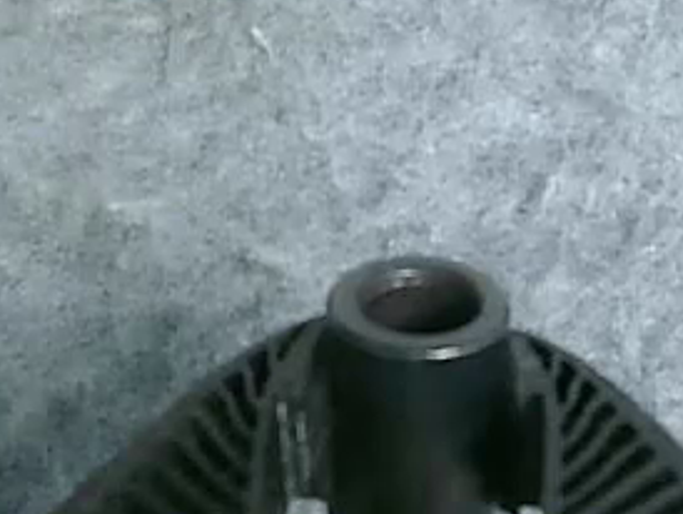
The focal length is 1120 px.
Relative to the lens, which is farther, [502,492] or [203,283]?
[203,283]

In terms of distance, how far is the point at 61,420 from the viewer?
7.67 inches

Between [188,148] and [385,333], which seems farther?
[188,148]

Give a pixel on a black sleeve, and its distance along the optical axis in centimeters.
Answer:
[420,492], 12.0 centimeters

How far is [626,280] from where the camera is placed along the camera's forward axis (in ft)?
0.663

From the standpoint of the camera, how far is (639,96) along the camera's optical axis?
0.731ft

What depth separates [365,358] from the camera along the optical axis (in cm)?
11.4

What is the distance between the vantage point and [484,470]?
12.2 cm

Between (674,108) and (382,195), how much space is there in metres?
0.063

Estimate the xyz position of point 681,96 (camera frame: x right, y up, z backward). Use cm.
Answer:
(6.9, 3.3, -22.2)

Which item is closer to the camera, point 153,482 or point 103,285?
point 153,482

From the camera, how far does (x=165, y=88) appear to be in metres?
0.228

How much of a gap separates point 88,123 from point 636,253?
10.9 centimetres

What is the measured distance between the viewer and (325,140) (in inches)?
8.67

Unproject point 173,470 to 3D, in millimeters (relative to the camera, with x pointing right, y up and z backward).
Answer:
(-15, -19, -104)

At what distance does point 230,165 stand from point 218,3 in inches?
1.66

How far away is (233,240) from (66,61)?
0.056 metres

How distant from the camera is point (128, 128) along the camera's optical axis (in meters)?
0.224
